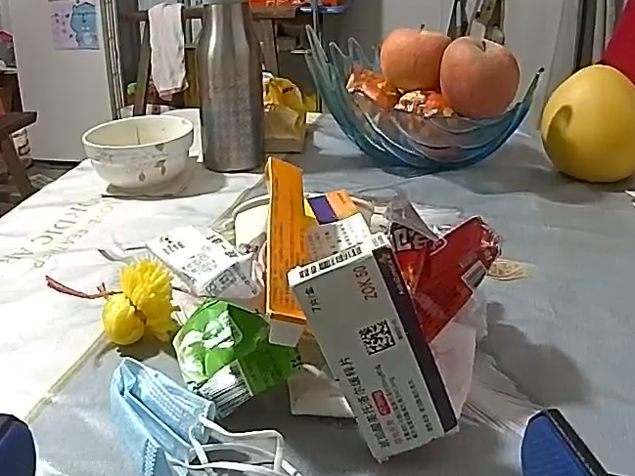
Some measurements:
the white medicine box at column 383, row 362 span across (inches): 1.8
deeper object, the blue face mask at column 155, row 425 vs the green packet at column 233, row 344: green packet
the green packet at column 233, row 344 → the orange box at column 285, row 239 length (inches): 2.9
